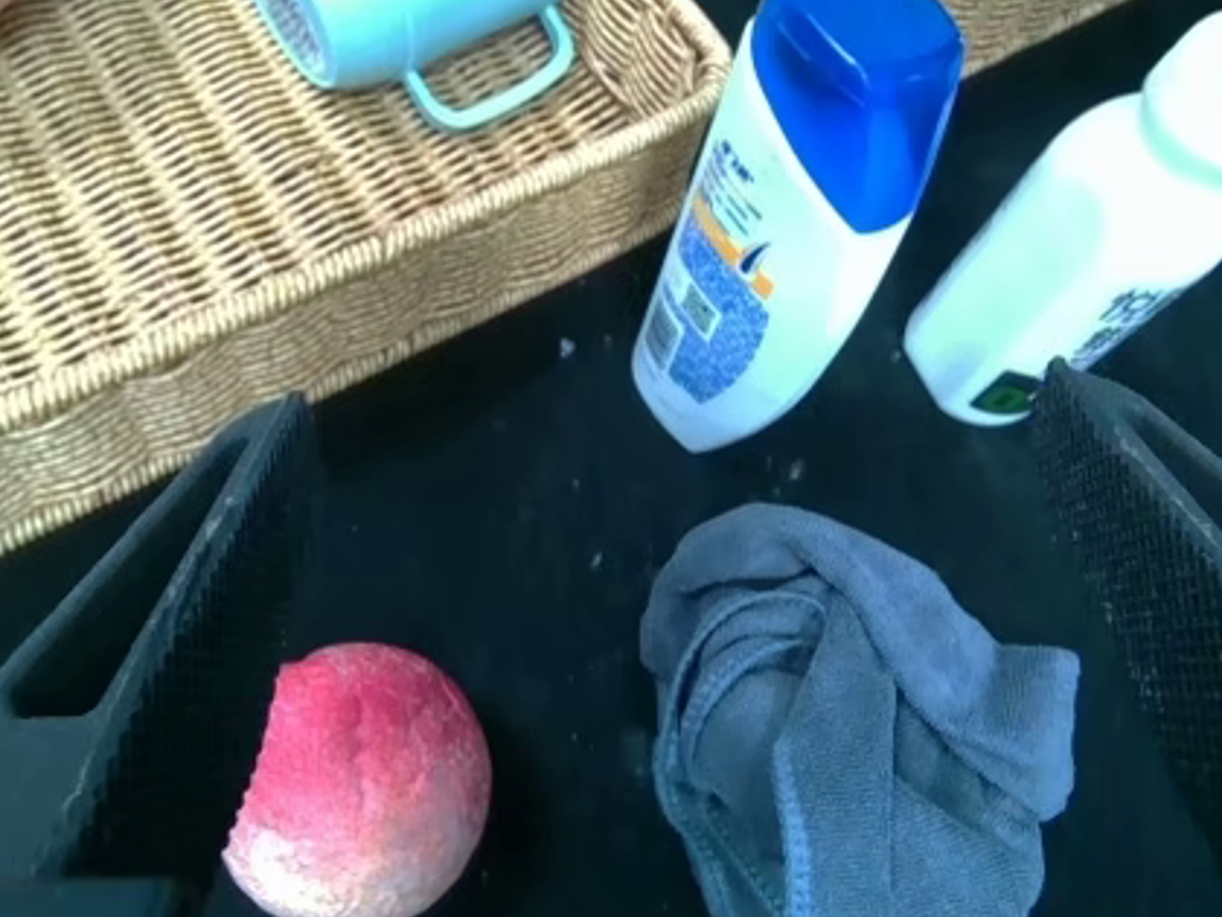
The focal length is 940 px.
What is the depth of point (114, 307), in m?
0.30
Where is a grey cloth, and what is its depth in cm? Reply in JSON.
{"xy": [865, 726], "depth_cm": 22.8}
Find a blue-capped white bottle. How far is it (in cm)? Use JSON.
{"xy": [833, 112], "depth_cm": 19.3}
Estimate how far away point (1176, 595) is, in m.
0.09
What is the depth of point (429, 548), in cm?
29.5
